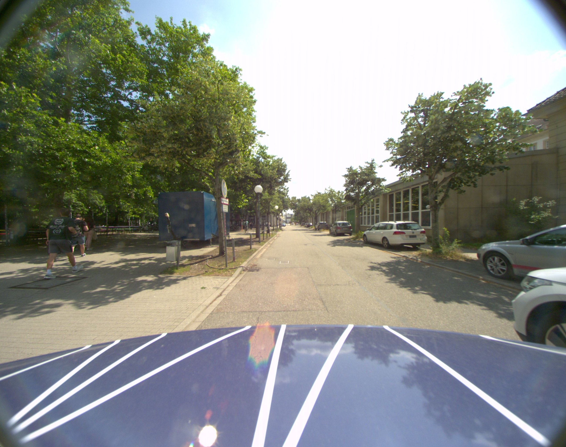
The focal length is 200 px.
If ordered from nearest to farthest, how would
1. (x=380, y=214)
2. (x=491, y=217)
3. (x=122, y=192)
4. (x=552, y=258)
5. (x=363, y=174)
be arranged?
(x=552, y=258), (x=122, y=192), (x=491, y=217), (x=363, y=174), (x=380, y=214)

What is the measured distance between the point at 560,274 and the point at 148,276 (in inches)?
380

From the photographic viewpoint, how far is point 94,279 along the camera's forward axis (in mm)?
5651

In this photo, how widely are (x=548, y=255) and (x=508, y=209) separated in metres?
9.11

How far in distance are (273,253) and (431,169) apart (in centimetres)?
817

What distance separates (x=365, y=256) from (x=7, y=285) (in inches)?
466

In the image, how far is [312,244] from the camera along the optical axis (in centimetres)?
1519

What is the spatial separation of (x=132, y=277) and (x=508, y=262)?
9848mm

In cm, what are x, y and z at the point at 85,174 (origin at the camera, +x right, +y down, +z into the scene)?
(-1025, -264, 1027)

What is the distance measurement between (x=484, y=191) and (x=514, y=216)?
1991 millimetres

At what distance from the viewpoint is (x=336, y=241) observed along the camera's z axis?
17295mm

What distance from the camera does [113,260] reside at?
8.06 m

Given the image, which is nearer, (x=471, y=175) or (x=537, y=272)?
(x=537, y=272)

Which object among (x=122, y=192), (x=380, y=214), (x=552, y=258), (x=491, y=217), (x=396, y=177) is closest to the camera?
(x=552, y=258)

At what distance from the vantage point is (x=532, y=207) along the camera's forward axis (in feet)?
31.0

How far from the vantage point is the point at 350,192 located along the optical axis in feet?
61.1

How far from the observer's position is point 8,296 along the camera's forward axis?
14.4ft

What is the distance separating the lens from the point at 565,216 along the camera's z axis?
35.2 feet

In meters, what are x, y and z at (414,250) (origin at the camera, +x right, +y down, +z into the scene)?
(6.94, 1.33, 10.56)

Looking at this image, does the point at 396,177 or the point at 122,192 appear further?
the point at 396,177

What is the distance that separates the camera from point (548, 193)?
1106cm

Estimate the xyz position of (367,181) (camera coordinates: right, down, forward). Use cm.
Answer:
(639, -339, 1522)

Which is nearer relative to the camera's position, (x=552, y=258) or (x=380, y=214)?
(x=552, y=258)
